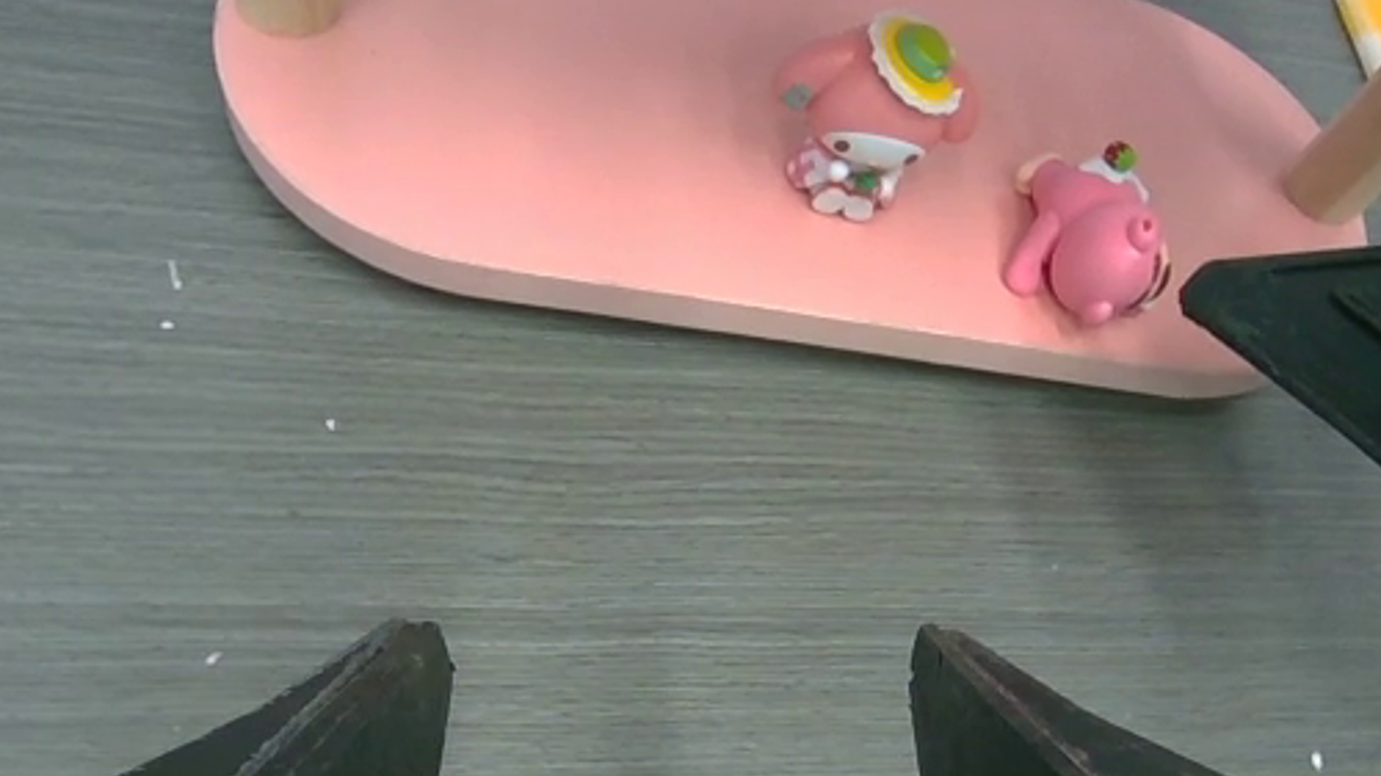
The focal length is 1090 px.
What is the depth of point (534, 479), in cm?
30.9
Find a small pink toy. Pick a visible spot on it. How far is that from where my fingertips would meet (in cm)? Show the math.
Where the fingertips would meet: at (676, 658), depth ≈ 14.9 cm
Small pink toy: at (885, 92), depth ≈ 29.0 cm
Forward = object depth − fingertip depth = 29.0 − 14.9 = 14.1 cm
Right of the fingertips ≈ 5.3 cm
Down from the fingertips ≈ -13.4 cm
Straight-line distance = √(forward² + right² + down²) = √(14.1² + 5.3² + (-13.4)²) = 20.2 cm
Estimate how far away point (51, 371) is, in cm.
29.2
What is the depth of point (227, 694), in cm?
26.6
